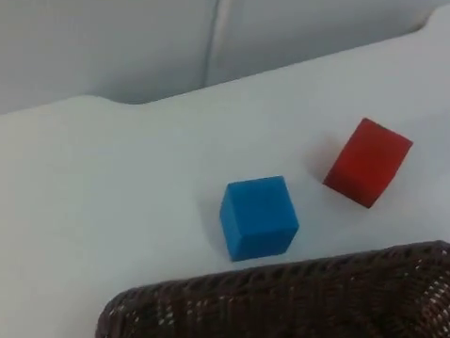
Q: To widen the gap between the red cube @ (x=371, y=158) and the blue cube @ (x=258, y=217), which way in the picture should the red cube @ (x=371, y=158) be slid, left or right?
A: right
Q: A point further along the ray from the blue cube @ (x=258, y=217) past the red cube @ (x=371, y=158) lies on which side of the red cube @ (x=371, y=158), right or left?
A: right
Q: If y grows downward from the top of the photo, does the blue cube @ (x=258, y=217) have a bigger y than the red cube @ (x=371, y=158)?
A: yes
